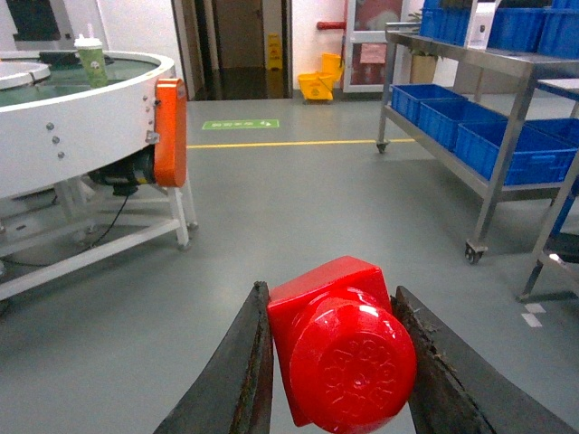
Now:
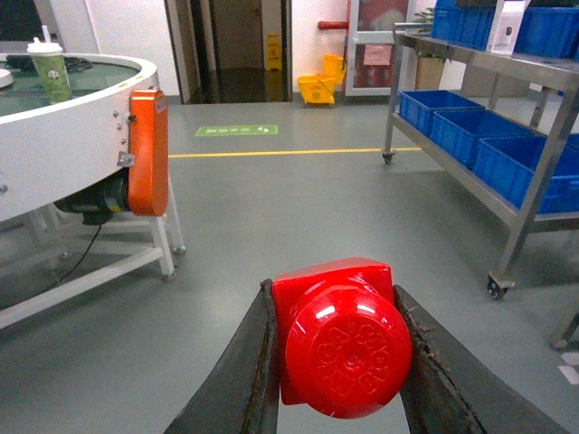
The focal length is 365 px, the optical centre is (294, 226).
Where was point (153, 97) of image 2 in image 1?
[175, 84]
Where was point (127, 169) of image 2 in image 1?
[153, 146]
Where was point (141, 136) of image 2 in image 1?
[165, 117]
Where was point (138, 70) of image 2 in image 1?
[157, 64]
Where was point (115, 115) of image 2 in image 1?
[144, 99]
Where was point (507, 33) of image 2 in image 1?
[481, 31]
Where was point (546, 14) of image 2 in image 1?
[514, 14]
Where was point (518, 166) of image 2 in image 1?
[489, 145]
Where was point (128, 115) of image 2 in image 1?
[154, 99]
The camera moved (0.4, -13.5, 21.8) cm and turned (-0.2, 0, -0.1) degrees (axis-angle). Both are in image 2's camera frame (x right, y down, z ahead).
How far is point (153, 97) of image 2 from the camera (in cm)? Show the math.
Same point in image 1: (175, 84)
Lens distortion: small
Without the rotation = (175, 84) rotated by (0.2, 0, 0.1) degrees = (175, 82)
Disparity in x = 175 - 153 = 22 px
Pixels from centre = 175 - 294 = -119 px
Depth = (focal length * move right - pixels from centre * move ahead) / disparity = (365 * 0.4 - (-119) * 21.8) / 22 = (146 - (-2594.2)) / 22 = 2740.2 / 22 = 124.6 cm
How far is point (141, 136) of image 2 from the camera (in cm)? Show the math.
Same point in image 1: (165, 117)
Lens distortion: small
Without the rotation = (165, 117) rotated by (0.2, 0, 0.1) degrees = (165, 115)
Disparity in x = 165 - 141 = 24 px
Pixels from centre = 165 - 294 = -129 px
Depth = (focal length * move right - pixels from centre * move ahead) / disparity = (365 * 0.4 - (-129) * 21.8) / 24 = (146 - (-2812.2)) / 24 = 2958.2 / 24 = 123.3 cm
